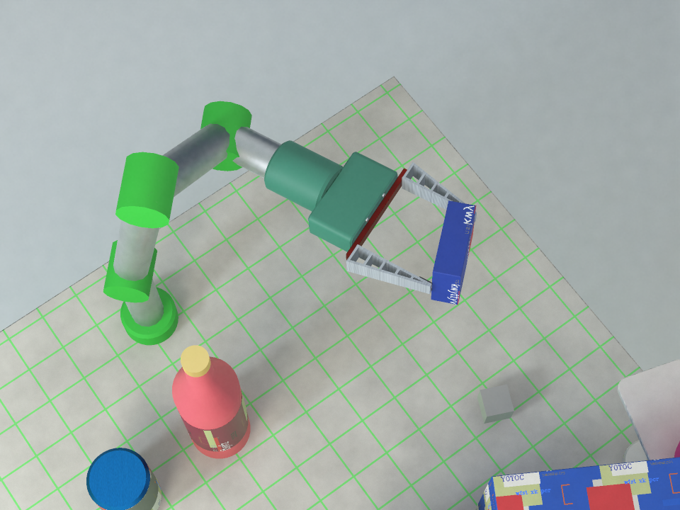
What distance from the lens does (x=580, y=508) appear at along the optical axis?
1.289 meters

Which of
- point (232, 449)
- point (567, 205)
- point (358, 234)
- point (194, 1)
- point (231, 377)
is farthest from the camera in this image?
point (194, 1)

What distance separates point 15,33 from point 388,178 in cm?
165.7

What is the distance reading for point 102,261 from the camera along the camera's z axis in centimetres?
261.4

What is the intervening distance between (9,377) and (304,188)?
1.745 ft

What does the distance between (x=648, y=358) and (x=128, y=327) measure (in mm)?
1240

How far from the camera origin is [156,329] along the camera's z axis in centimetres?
165.5

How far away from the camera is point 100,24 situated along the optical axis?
2815mm

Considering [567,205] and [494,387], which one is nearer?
[494,387]

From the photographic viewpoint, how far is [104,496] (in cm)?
150.2

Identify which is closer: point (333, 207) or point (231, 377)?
point (333, 207)

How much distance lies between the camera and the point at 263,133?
2718 mm

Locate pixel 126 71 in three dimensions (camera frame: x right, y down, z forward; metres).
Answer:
(-0.453, -0.389, 2.772)

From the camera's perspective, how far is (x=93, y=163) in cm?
269.4

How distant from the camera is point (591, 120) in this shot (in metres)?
2.727

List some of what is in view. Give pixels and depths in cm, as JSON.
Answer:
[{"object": "box", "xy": [452, 252], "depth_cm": 132.3}]

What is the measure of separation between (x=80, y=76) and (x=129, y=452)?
4.663ft

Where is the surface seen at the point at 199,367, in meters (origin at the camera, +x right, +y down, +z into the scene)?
(-0.146, 0.118, 1.359)
